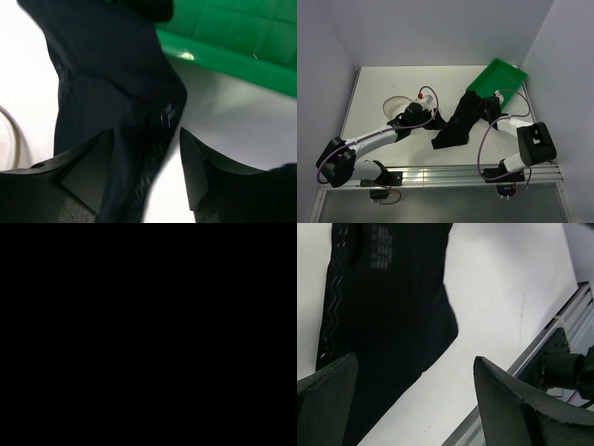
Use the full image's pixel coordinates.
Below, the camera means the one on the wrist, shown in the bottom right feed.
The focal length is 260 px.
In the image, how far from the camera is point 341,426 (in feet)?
0.393

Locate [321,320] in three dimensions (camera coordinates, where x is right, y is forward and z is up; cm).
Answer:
(-11.4, 22.9, 1.3)

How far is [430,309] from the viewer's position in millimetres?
311

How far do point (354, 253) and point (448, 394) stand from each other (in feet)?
0.671

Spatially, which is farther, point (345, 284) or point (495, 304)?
point (495, 304)

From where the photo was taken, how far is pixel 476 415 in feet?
1.232

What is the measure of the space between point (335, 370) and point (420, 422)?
0.702ft

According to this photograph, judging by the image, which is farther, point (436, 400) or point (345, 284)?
point (436, 400)

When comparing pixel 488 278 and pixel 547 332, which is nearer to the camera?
pixel 488 278

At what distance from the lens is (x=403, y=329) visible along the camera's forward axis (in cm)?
28.4

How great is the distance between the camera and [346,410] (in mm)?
129

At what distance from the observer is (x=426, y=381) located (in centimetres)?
31.3

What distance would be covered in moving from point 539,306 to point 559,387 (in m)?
0.152

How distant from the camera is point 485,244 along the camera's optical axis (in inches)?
15.31

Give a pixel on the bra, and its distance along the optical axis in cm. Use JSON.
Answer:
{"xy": [389, 282], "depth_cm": 27.0}

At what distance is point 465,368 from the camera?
36.0cm

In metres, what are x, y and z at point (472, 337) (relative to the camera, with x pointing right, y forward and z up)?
(0.038, 0.369, -0.004)

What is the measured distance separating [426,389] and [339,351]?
11.9 cm
